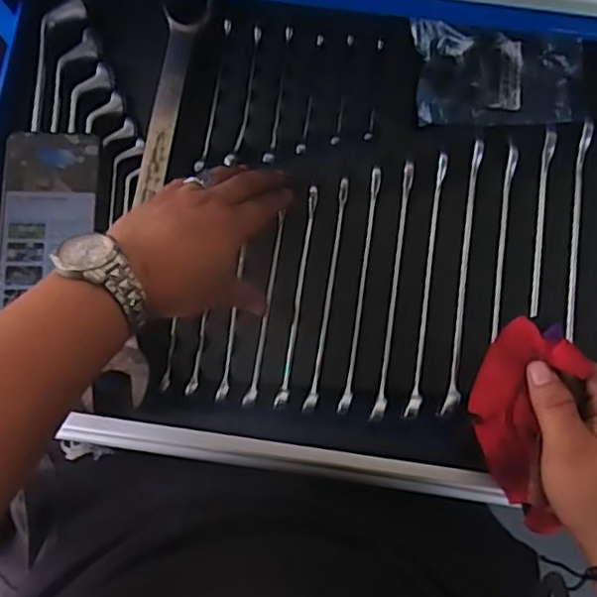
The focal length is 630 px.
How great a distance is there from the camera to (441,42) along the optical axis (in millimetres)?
530

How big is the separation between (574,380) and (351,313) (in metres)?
0.170

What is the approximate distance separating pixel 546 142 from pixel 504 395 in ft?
0.727

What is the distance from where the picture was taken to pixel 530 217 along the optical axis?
1.670ft

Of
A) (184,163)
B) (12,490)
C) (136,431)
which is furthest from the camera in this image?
(184,163)

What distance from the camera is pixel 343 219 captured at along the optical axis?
0.510m

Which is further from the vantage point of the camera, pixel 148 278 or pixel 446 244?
pixel 446 244

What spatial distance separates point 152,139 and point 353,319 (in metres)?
0.221

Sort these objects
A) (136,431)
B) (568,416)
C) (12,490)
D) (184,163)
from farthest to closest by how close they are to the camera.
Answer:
(184,163)
(136,431)
(568,416)
(12,490)

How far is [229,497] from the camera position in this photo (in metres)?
0.445

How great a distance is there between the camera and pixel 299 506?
0.437 meters

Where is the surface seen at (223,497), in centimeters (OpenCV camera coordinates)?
(-5.3, 14.1, 44.5)

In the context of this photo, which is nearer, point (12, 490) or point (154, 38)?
point (12, 490)

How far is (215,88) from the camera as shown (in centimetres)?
53.5

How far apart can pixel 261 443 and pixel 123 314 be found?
159 mm

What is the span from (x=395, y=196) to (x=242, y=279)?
14.2cm

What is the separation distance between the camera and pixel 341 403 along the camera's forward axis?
48.2cm

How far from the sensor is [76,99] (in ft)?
1.731

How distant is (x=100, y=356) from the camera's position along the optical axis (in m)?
0.380

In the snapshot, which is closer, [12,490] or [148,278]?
[12,490]

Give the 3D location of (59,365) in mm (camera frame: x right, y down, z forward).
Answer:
(-137, 38, 359)

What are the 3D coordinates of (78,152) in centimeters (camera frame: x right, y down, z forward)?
(-17.9, -11.9, 51.1)

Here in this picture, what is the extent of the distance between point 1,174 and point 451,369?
1.284 feet
